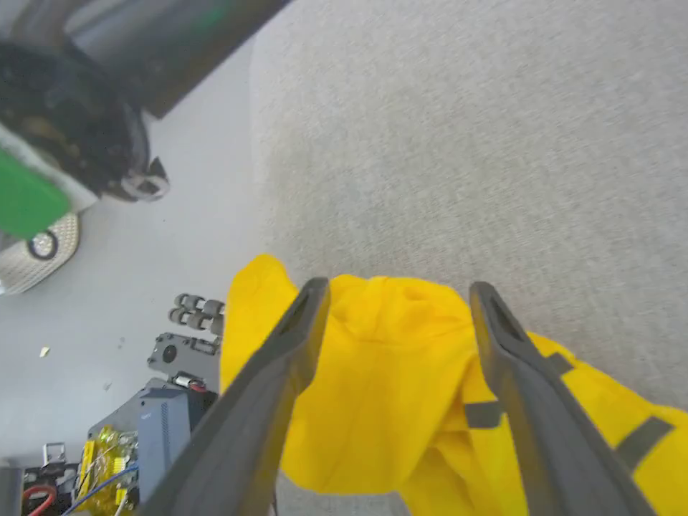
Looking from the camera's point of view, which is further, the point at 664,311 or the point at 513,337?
the point at 664,311

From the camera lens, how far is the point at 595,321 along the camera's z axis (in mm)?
133

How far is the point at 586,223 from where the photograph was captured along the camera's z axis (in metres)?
0.15

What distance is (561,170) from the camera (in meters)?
0.16

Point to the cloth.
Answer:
(643, 438)

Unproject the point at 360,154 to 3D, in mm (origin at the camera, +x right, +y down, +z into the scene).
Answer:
(12, -68, 231)

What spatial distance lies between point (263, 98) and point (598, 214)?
0.923 feet

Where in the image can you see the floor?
[184,220]

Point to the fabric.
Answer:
(385,388)

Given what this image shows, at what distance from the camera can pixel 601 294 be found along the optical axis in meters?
0.14

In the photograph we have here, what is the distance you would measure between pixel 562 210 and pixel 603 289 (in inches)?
1.60

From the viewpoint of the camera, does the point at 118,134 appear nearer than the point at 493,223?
Yes

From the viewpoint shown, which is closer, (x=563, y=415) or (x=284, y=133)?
(x=563, y=415)

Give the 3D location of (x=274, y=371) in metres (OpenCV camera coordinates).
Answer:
(-0.014, 0.023, 0.075)

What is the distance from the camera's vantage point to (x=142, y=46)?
0.09 meters

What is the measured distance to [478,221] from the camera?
0.17m

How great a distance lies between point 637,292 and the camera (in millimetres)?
129

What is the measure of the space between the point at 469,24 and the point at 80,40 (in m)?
0.22

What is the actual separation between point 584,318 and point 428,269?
2.88 inches

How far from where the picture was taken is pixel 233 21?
0.10 meters
